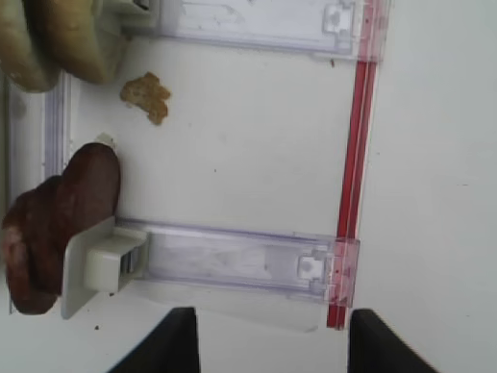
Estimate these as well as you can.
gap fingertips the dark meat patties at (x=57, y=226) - 13.4 centimetres
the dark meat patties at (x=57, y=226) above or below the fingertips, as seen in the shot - above
